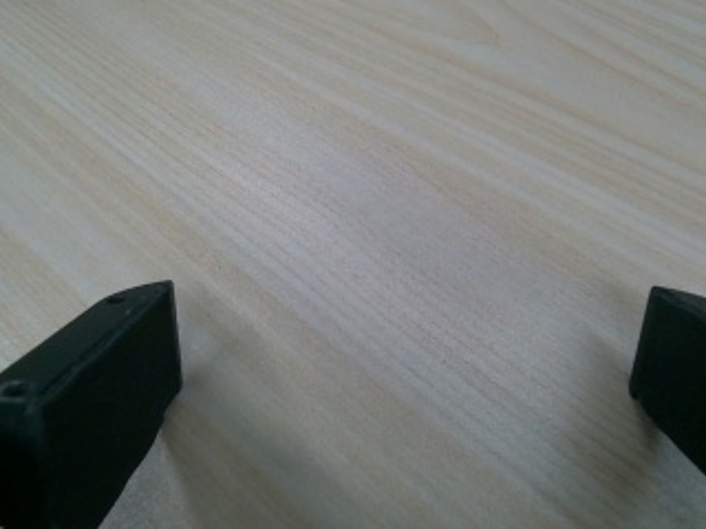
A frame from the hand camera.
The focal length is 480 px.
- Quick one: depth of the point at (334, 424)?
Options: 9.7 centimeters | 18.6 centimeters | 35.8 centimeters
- 9.7 centimeters
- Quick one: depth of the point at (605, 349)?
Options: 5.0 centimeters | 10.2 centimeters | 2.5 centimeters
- 10.2 centimeters
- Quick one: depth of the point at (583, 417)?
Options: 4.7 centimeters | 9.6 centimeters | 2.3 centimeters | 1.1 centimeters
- 9.6 centimeters
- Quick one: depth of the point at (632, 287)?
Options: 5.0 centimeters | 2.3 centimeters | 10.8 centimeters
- 10.8 centimeters
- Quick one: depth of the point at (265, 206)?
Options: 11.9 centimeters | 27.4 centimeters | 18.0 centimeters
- 11.9 centimeters
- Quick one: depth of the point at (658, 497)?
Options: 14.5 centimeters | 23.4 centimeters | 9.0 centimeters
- 9.0 centimeters
